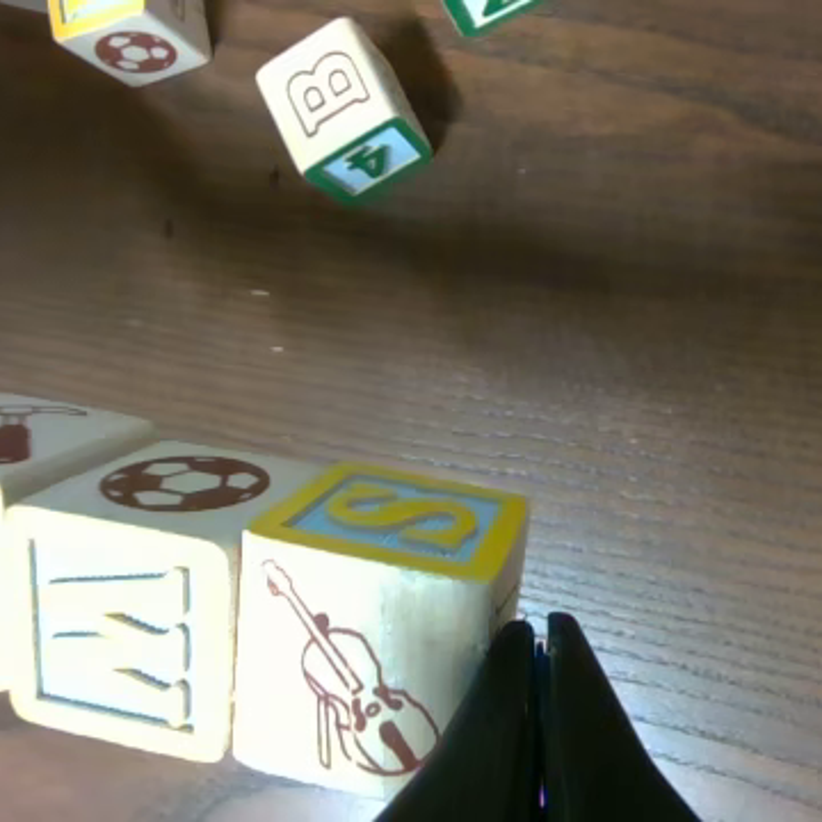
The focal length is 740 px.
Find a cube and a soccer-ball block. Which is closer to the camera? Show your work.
Cube: at (345, 117), depth ≈ 18.0 cm
Soccer-ball block: at (126, 537), depth ≈ 8.7 cm
Comparison: 8.7 < 18.0
Closer: soccer-ball block
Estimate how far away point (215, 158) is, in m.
0.221
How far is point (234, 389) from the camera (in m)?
0.220
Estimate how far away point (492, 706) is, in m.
0.071
